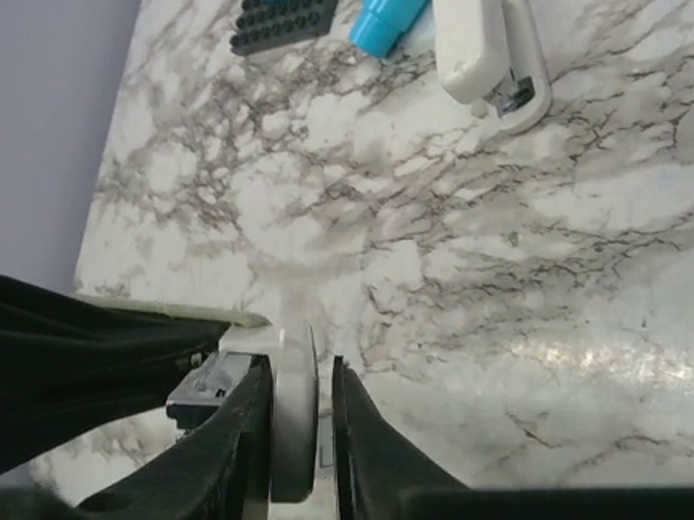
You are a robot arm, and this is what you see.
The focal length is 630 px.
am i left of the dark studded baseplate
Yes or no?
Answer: no
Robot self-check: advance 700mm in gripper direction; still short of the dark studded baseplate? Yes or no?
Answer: no
